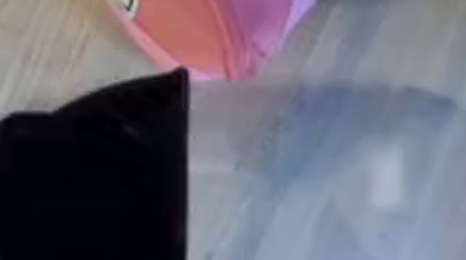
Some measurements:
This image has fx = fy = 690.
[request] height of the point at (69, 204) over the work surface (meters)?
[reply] about 0.202 m
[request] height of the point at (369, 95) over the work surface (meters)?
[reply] about 0.000 m
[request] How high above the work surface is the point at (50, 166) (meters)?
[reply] about 0.193 m
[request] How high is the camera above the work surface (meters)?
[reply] about 0.314 m
